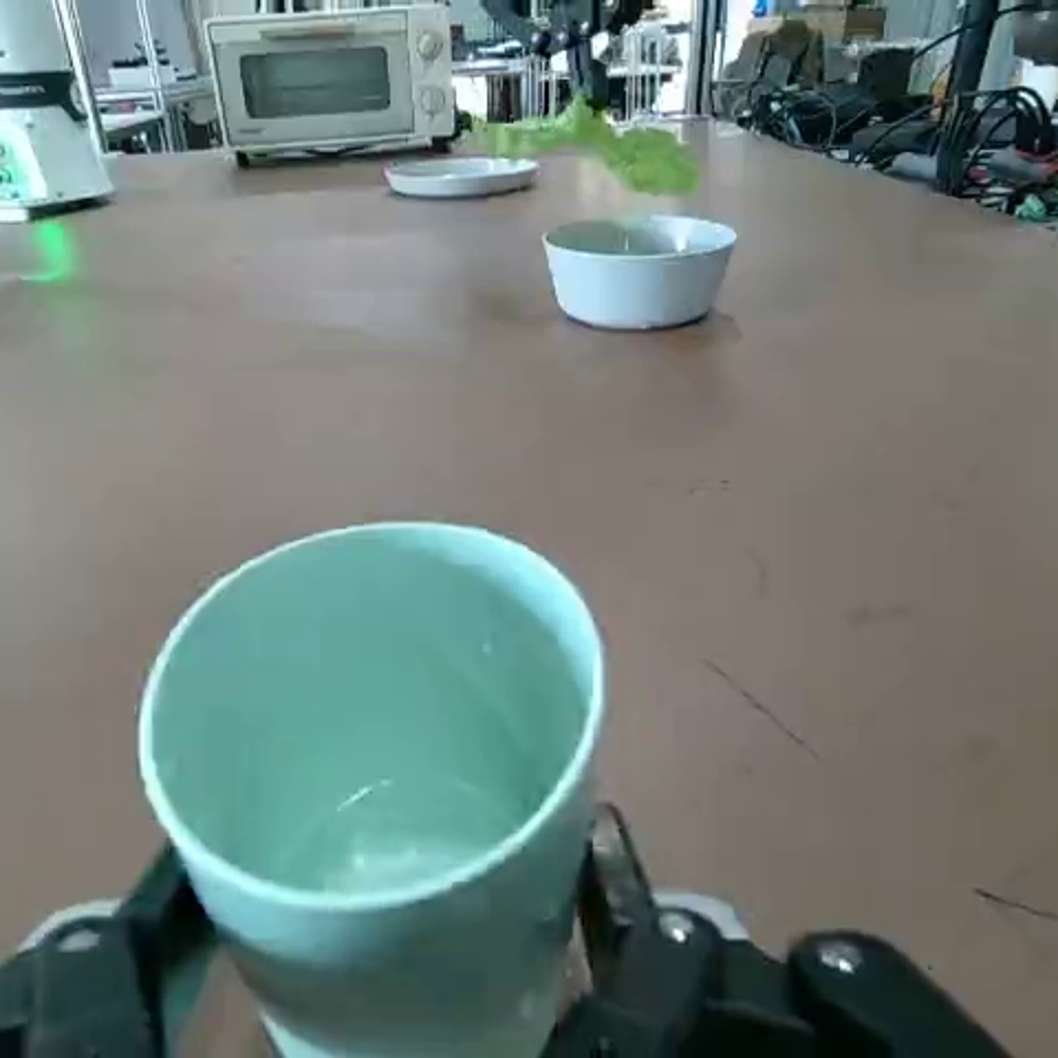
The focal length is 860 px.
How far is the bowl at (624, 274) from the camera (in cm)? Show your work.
Physical span: about 10.3 cm
Opposite edges: (549, 271), (724, 271)
Span in the image = 724 - 549 = 175 px
Distance from the camera = focal length * physical span / span in the image = 860 * 10.3 / 175 = 50.6 cm
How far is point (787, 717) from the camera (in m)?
0.23
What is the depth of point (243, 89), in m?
1.28
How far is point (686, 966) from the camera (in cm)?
9.6
